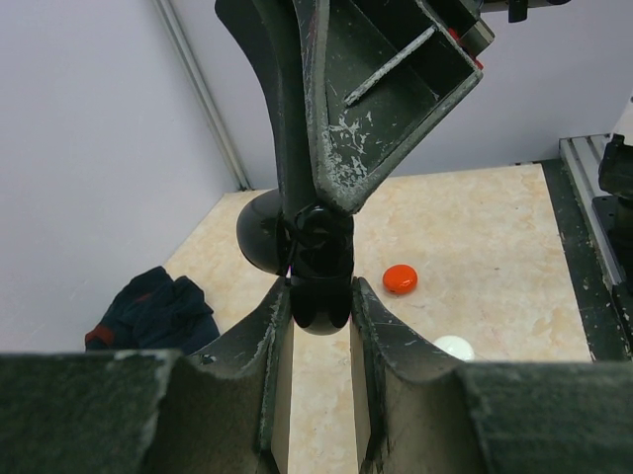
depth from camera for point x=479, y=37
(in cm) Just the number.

13.7

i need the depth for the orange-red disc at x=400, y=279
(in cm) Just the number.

53.9

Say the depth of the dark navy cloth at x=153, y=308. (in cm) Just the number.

56.8

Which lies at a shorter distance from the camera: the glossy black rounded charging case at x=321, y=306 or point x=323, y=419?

glossy black rounded charging case at x=321, y=306

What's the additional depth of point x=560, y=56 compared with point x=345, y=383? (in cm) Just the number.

19.7

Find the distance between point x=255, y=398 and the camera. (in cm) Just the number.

6.2

